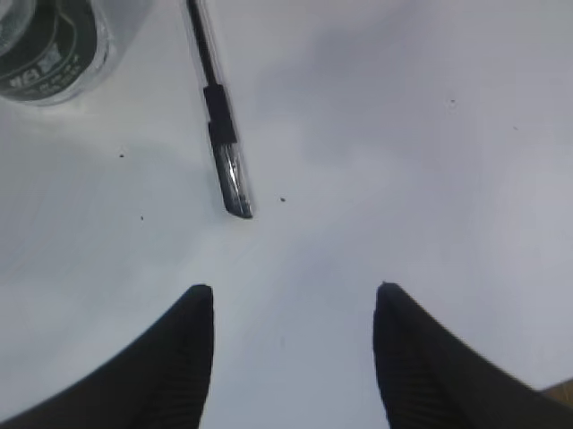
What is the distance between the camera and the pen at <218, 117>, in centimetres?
21.9 cm
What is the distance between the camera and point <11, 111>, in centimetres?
21.4 cm
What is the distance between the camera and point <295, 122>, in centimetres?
22.7 cm
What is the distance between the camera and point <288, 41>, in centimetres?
22.4 cm
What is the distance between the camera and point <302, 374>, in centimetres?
23.5 cm
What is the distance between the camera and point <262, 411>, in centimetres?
23.5 cm
